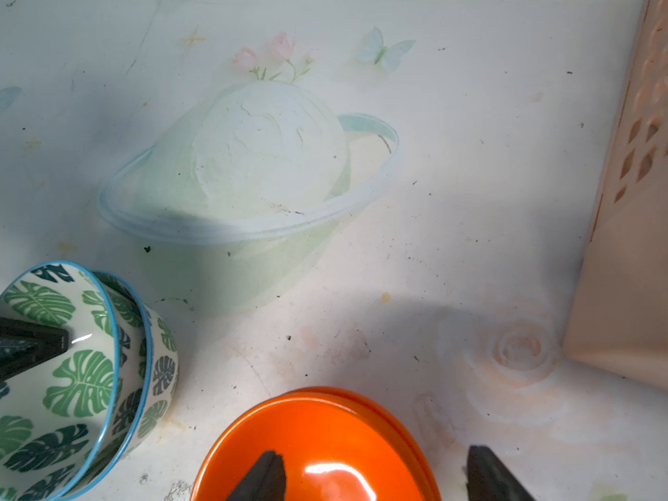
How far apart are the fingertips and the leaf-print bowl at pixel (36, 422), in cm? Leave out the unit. 23.7
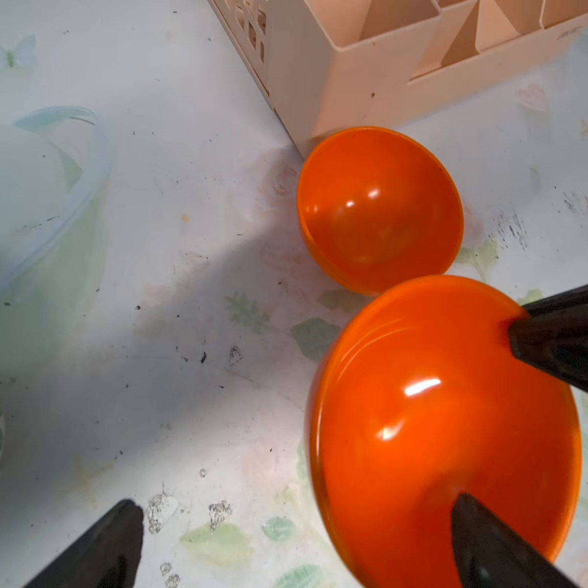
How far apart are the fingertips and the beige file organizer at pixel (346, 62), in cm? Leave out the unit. 20.6
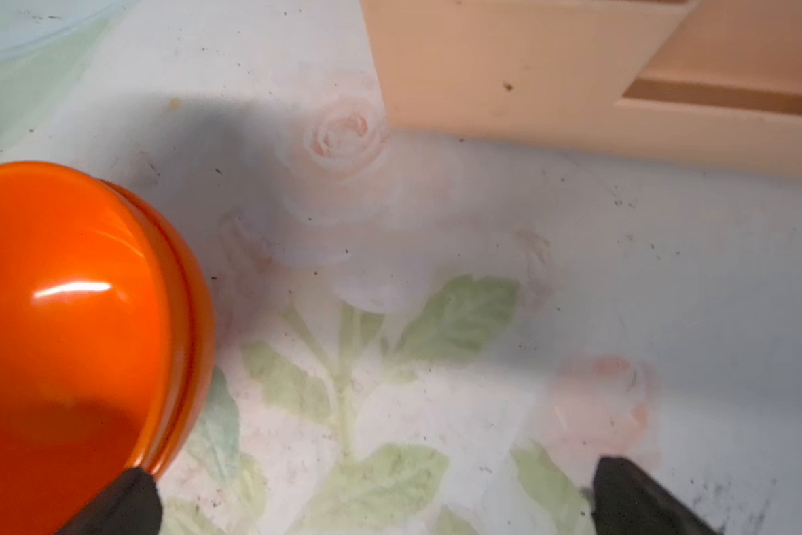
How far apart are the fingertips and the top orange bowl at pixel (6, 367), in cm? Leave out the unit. 16.1
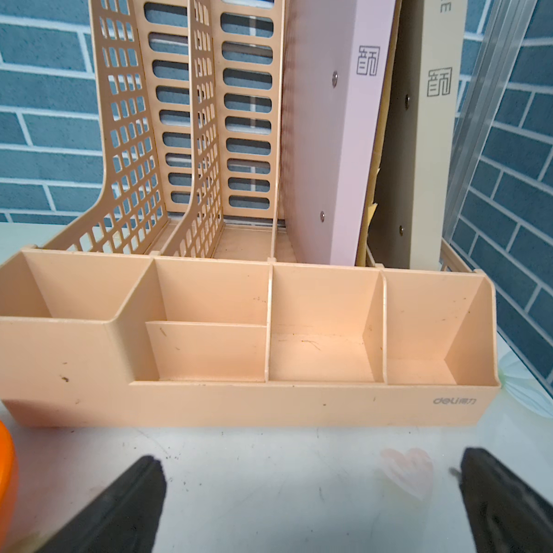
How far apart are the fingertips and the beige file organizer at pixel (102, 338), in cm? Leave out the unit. 13.8
